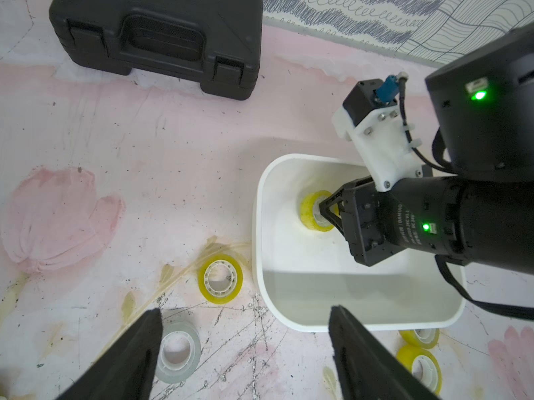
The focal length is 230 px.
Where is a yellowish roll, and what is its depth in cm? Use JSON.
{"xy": [415, 357], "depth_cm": 26.4}
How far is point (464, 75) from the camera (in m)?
0.115
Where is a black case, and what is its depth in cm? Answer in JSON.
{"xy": [188, 39], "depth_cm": 27.8}
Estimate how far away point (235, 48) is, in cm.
27.0
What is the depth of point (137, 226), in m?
0.252
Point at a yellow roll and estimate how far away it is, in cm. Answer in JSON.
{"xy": [215, 296], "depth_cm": 23.5}
